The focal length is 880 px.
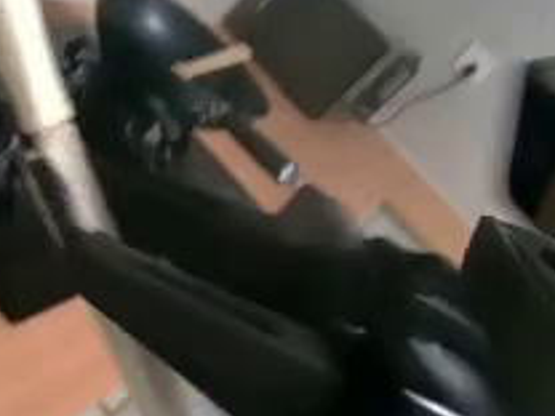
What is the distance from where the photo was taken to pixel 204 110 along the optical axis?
41.55 inches

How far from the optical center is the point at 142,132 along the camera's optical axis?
108.7 centimetres

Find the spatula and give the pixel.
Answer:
(6, 17)

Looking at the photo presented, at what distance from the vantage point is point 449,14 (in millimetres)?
1986

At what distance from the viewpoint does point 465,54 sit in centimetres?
196.3

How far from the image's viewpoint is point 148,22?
1.075 meters

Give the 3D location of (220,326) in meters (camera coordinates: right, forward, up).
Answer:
(-0.013, 0.194, -0.026)

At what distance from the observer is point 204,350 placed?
0.194 metres

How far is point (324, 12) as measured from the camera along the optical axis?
1.751 metres

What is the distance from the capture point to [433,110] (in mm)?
1955

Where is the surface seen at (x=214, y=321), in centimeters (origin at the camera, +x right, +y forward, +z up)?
(-1.4, 19.4, -2.5)
